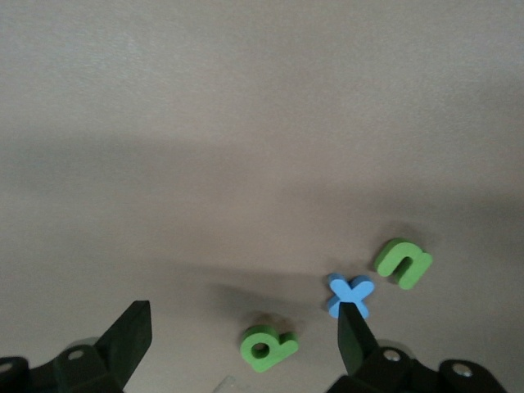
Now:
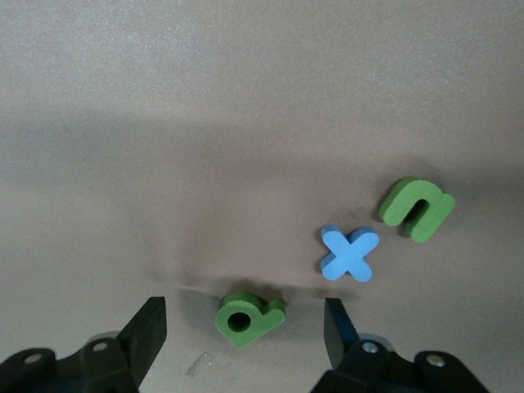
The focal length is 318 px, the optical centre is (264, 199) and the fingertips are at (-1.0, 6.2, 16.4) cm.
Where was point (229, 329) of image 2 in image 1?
[252, 356]
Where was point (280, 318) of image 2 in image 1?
[294, 347]
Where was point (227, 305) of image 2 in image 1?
[250, 337]
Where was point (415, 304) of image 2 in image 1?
[402, 337]
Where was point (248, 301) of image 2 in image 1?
[268, 333]
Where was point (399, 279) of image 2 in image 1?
[389, 317]
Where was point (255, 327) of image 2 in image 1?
[273, 355]
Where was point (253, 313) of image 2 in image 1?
[272, 344]
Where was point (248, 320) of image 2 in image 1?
[268, 349]
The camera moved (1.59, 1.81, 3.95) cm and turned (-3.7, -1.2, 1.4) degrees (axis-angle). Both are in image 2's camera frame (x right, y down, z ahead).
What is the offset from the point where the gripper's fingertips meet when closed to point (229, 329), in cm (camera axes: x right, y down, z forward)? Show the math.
Same point in image 1: (252, 356)
Lens distortion: small
With the camera's turn undone = (252, 356) rotated by (3.7, 1.2, -1.4) degrees = (262, 331)
Parallax in x = 262 - 229 = 33 px
Pixels from centre = 262 - 264 = -2 px
Depth = (focal length * move right - pixels from centre * move ahead) / parallax = (318 * 1.59 - (-2) * 3.95) / 33 = (505.62 - (-7.9)) / 33 = 513.52 / 33 = 15.6 cm
Right of the camera = (x - centre x) * depth / focal length = (229 - 264) * 15.6 / 318 = -1.7 cm
Down from the camera = (y - centre y) * depth / focal length = (329 - 199) * 15.6 / 318 = 6.4 cm
Offset = (right, down, depth) - fingertips = (-1.7, 6.4, 15.6) - (-1.0, 6.2, 16.4) = (-0.7, 0.2, -0.8) cm
If I closed now, would that point be between the fingertips? yes
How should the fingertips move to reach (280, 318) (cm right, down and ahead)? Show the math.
Same point in image 1: (294, 347)
Lens distortion: small
With the camera's turn undone = (294, 347) rotated by (3.7, 1.2, -1.4) degrees = (303, 322)
Parallax in x = 303 - 280 = 23 px
Pixels from centre = 303 - 264 = 39 px
Depth = (focal length * move right - pixels from centre * move ahead) / parallax = (318 * 1.59 - 39 * 3.95) / 23 = (505.62 - 154.05) / 23 = 351.57 / 23 = 15.3 cm
Right of the camera = (x - centre x) * depth / focal length = (280 - 264) * 15.3 / 318 = 0.8 cm
Down from the camera = (y - centre y) * depth / focal length = (318 - 199) * 15.3 / 318 = 5.7 cm
Offset = (right, down, depth) - fingertips = (0.8, 5.7, 15.3) - (-1.0, 6.2, 16.4) = (1.8, -0.5, -1.1) cm
If I closed now, would that point be between the fingertips? yes
